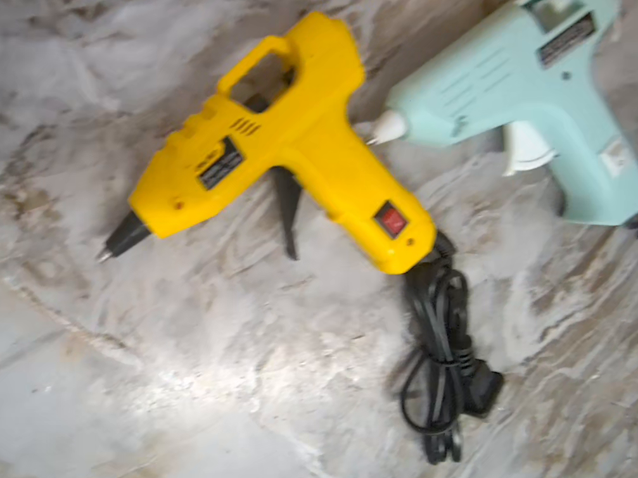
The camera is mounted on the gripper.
Q: Give me the depth of pixel column 349, row 264. Use cm. Digits only.
A: 22.7
Q: For this image, determine the depth of pixel column 211, row 15. Use cm. Digits only.
A: 19.0
Q: Which of the two, pixel column 227, row 16 or pixel column 520, row 357, is further from the camera?
A: pixel column 520, row 357
Q: Estimate depth: pixel column 268, row 63. Use cm. Digits only.
A: 19.3
Q: Pixel column 120, row 377 is how far from the camera in cm? Digits only.
A: 19.6
Q: distance pixel column 223, row 45 and pixel column 520, row 357
Use cm. Digits only.
A: 22.6
Q: For this image, determine the depth of pixel column 223, row 45. Use cm. Digits only.
A: 19.3
